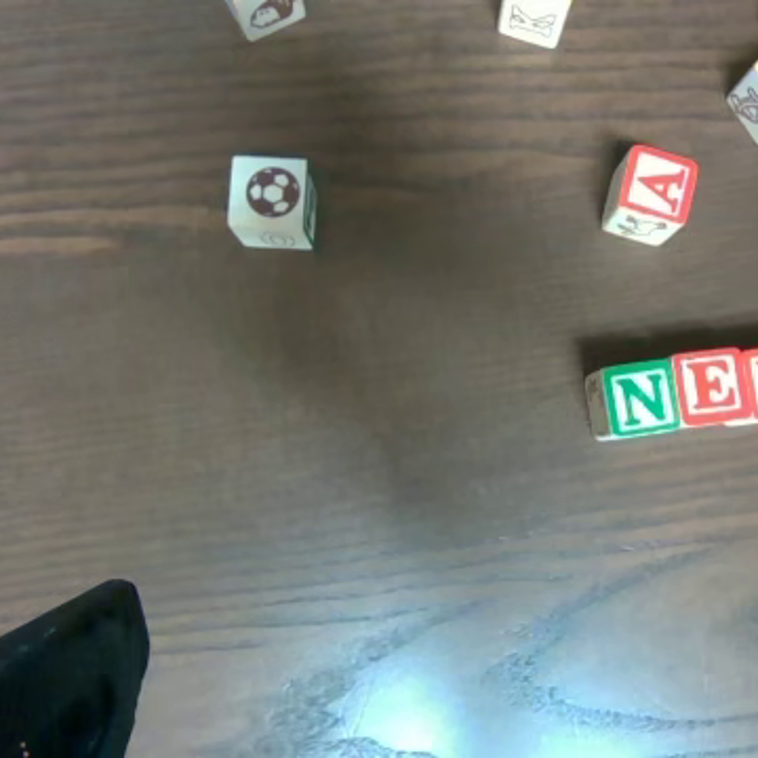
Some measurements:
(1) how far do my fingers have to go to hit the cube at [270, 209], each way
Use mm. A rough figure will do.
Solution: The move is 80mm left, 13mm up and 204mm forward.
